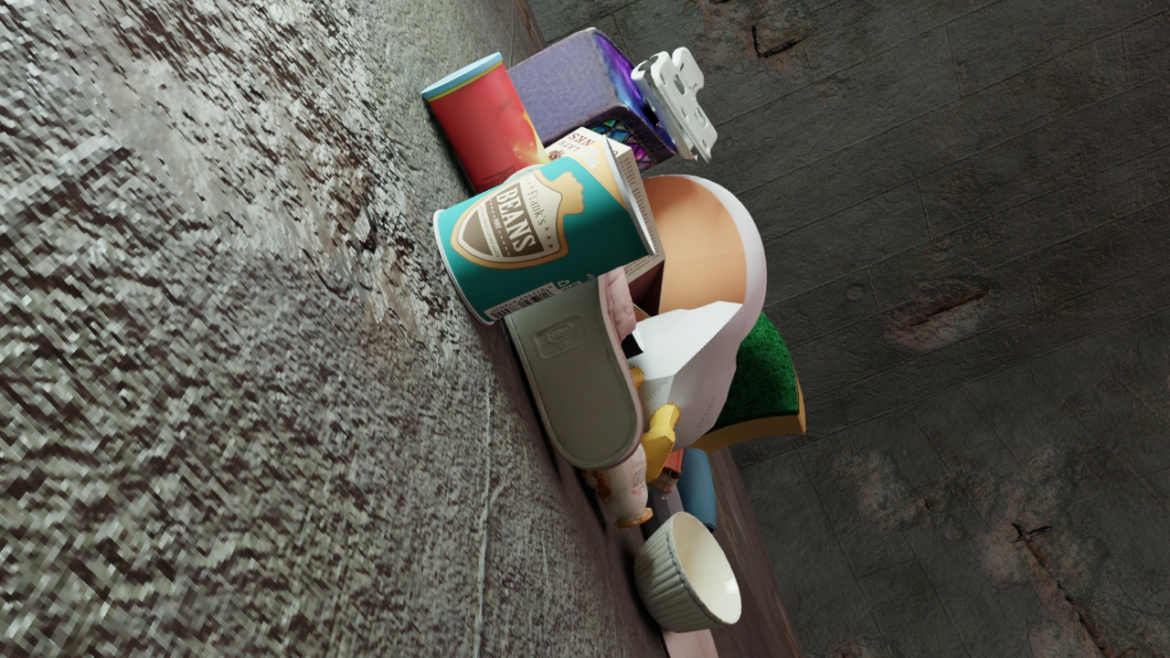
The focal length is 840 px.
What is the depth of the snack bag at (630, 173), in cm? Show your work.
Edge pixels: (575, 129), (660, 263)
Physical span ≈ 17.3 cm
Span in the image = sqrt((660 - 575)^2 + (263 - 129)^2) = 159 px
Distance = focal length * physical span / span in the image = 840 * 17.3 / 159 = 91.4 cm
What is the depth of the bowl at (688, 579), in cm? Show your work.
Edge pixels: (684, 511), (684, 633)
Physical span ≈ 11.9 cm
Span in the image = 633 - 511 = 122 px
Distance = focal length * physical span / span in the image = 840 * 11.9 / 122 = 81.9 cm
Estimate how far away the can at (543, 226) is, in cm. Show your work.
Edge pixels: (453, 283), (630, 181)
Physical span ≈ 15.9 cm
Span in the image = sqrt((630 - 453)^2 + (283 - 181)^2) = 204 px
Distance = focal length * physical span / span in the image = 840 * 15.9 / 204 = 65.5 cm
